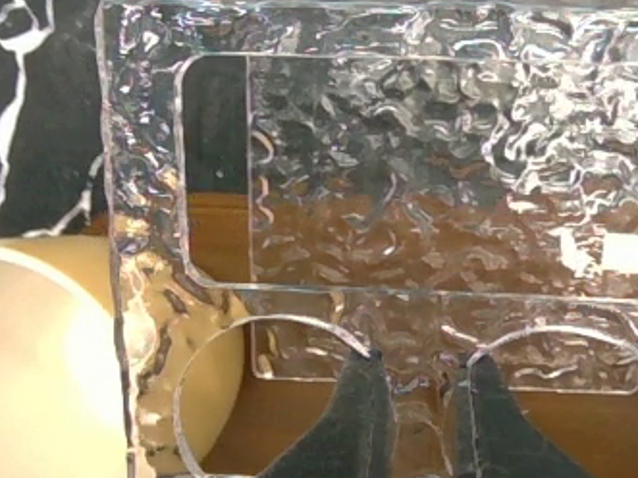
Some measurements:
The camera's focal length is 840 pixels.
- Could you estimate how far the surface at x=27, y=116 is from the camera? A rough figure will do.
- It's roughly 33 centimeters from the lens.
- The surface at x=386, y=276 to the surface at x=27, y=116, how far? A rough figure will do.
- I'd say 23 centimeters.
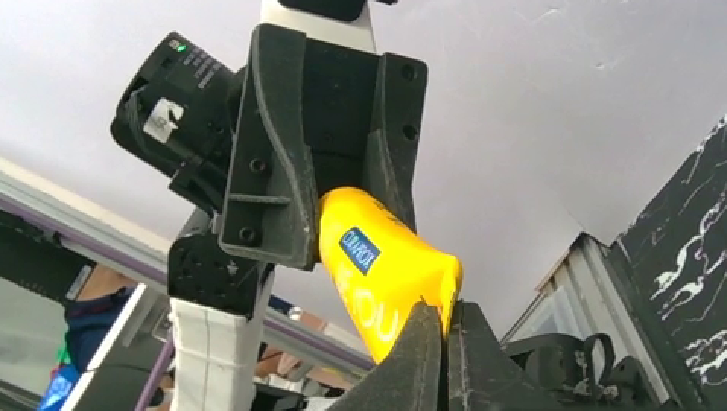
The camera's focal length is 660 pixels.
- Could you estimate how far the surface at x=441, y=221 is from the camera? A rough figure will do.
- It's roughly 79 centimeters from the lens.
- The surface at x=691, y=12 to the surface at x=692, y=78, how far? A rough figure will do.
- I'd say 7 centimeters.
